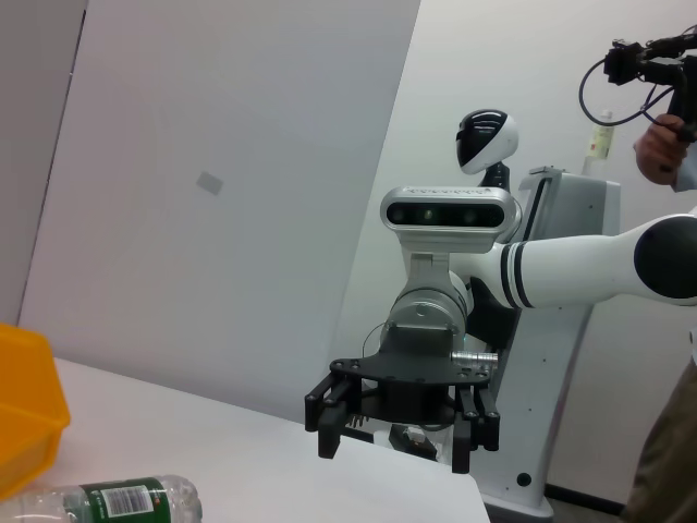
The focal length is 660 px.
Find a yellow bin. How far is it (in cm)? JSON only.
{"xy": [35, 416], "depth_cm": 52.5}
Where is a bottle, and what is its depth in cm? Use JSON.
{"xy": [158, 498], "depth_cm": 45.4}
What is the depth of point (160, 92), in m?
0.864
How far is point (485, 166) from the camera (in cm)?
228.9
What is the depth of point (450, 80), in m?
2.811
